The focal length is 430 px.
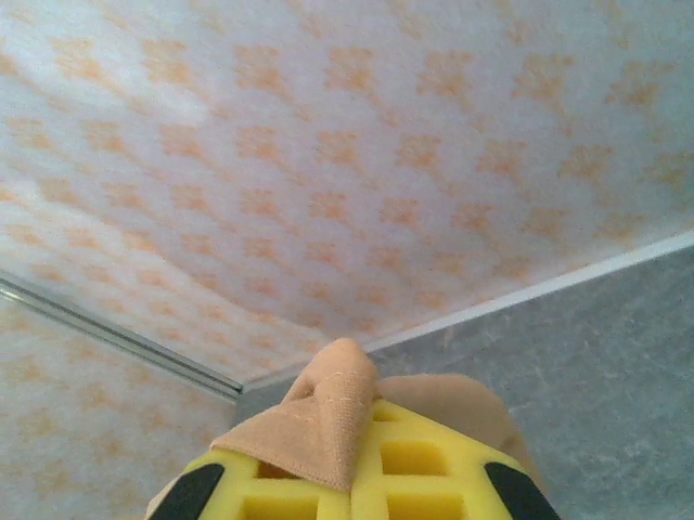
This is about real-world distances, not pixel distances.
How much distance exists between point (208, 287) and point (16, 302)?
0.353 metres

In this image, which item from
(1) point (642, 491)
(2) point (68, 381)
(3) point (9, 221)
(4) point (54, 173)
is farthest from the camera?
(2) point (68, 381)

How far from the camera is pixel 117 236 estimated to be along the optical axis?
2.107 ft

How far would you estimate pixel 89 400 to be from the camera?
0.779 meters

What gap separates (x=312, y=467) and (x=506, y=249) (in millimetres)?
574

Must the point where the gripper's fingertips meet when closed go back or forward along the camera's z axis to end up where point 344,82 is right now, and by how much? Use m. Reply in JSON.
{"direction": "forward", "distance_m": 0.337}

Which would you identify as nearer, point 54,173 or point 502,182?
point 502,182

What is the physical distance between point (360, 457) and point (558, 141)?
18.85 inches

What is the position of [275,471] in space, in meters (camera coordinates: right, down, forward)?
(-0.012, 0.033, 0.065)

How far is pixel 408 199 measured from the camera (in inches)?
21.23

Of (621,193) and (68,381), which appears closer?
(621,193)

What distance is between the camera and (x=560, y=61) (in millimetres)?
395

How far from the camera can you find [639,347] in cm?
48.2

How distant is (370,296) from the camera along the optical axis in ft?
2.296

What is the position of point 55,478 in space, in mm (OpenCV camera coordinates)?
(-492, 370, 700)

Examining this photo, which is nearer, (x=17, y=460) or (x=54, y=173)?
(x=54, y=173)

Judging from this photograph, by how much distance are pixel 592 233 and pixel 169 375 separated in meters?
0.850

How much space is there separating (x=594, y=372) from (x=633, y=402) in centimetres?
5.1

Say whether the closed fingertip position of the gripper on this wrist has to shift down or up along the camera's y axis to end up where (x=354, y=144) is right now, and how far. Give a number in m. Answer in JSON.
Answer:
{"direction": "up", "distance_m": 0.163}

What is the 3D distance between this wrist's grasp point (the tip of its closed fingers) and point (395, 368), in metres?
0.636

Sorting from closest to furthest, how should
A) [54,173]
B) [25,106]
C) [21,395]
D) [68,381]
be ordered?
[25,106] < [54,173] < [21,395] < [68,381]

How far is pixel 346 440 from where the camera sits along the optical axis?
0.068 meters

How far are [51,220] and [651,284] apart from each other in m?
0.824

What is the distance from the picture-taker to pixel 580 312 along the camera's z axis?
0.550 meters

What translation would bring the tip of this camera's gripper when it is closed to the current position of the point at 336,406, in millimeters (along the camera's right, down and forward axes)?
(-3, -9, -19)

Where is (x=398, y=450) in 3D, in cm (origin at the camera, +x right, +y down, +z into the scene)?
(0.8, 3.2, 7.1)

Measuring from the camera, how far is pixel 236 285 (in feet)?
2.329
